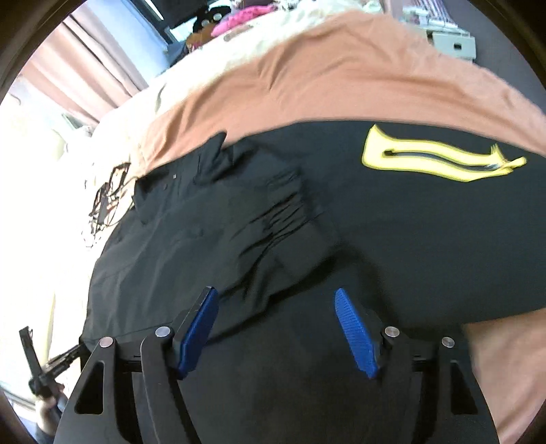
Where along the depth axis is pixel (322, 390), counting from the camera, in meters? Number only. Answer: 0.107
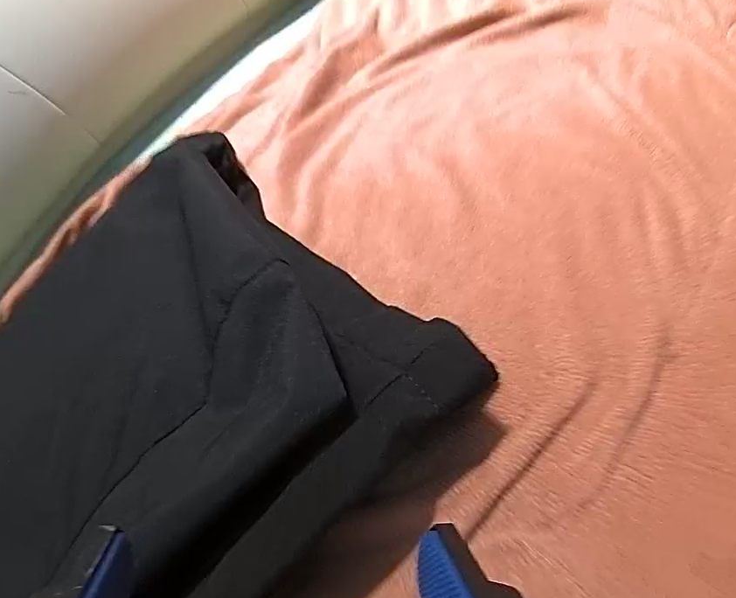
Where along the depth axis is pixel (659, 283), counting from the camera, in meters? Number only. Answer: 0.183
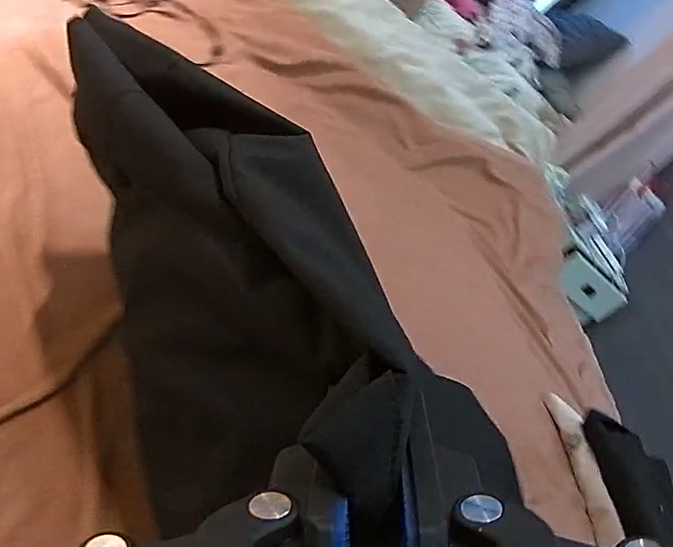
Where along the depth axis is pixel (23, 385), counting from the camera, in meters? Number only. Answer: 0.281
